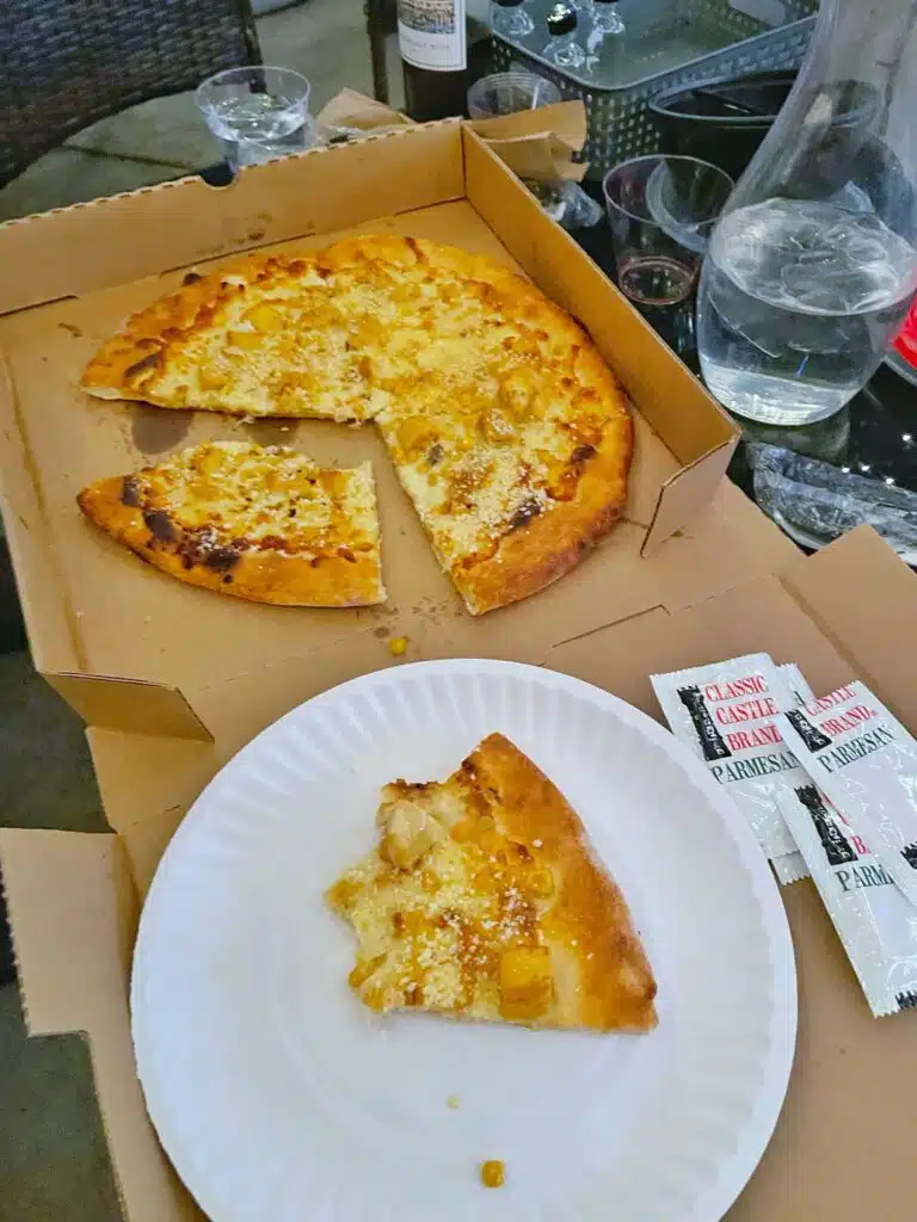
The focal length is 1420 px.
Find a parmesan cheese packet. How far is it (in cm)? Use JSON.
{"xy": [742, 742], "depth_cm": 54.7}
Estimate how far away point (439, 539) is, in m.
0.64
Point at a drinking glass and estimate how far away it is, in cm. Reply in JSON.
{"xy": [664, 235], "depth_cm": 67.9}
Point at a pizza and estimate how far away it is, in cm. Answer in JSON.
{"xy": [420, 383], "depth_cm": 70.7}
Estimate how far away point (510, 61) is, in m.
0.78
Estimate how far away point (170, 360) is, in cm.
70.2
